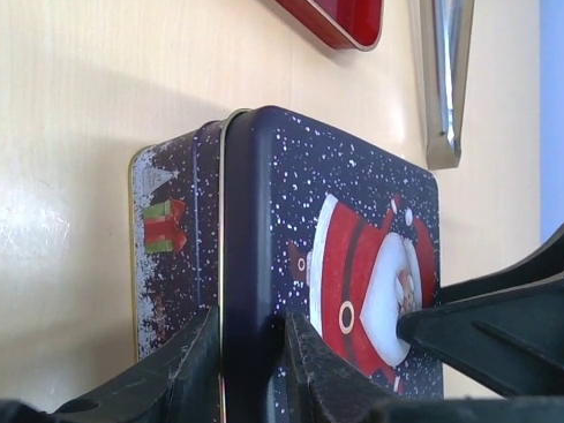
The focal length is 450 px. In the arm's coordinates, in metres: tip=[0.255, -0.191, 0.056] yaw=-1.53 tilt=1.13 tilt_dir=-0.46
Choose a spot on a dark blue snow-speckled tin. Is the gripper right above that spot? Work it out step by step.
Dark blue snow-speckled tin: pixel (270, 213)
Where the gripper would land: (252, 320)
Error right in the picture: about -0.004 m
Error up in the picture: about 0.034 m
Picture right, in the arm's axes = (cos(yaw), sin(yaw)) = (cos(-1.53), sin(-1.53)) = (0.041, -0.999)
Picture up, in the arm's axes = (-sin(yaw), cos(yaw)) = (0.999, 0.041)
Move = error right * picture right + error up * picture up = -0.004 * (0.041, -0.999) + 0.034 * (0.999, 0.041) = (0.034, 0.005) m
New position = tip + move = (0.255, -0.191) + (0.034, 0.005) = (0.289, -0.186) m
Distance to move = sqrt(0.034^2 + 0.005^2) = 0.034 m
Lined up (within 0.02 m)? 0.034 >= 0.02, so no
